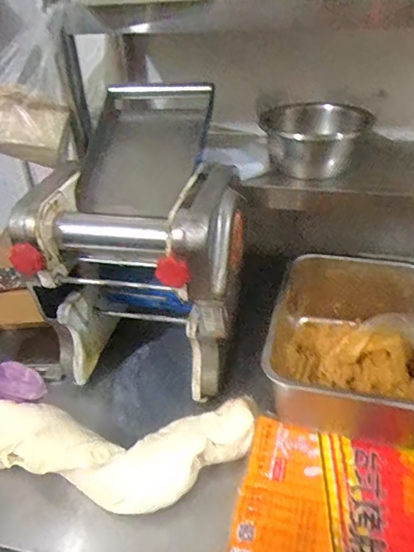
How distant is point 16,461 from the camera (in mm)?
696

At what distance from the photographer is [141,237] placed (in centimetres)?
71.2

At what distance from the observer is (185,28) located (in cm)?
88.0

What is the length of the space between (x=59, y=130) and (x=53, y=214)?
0.20 meters

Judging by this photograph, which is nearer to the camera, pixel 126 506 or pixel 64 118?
pixel 126 506

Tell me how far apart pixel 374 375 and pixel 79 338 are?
512 millimetres

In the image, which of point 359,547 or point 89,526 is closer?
point 359,547

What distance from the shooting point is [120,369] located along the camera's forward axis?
2.880ft

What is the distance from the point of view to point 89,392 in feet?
2.82

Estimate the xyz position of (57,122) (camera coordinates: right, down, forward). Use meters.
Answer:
(-0.250, -0.255, 0.793)

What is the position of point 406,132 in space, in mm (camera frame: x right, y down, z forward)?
(424, -303, 1001)

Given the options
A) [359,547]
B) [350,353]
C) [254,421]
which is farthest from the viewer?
[350,353]

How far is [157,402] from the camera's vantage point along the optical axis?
0.80 meters

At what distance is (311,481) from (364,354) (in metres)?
0.24

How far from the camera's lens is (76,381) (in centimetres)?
81.8

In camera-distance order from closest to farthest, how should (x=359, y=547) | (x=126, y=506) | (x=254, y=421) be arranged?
(x=359, y=547)
(x=126, y=506)
(x=254, y=421)

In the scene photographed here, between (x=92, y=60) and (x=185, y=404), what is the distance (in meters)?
0.68

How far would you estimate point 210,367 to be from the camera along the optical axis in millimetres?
761

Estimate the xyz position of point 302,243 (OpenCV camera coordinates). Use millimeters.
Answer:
(228, -77, 1115)

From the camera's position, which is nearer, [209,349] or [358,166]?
[209,349]

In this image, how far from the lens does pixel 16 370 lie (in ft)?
2.81

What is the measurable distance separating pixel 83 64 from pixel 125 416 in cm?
64.1

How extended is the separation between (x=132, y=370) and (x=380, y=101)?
0.74 m
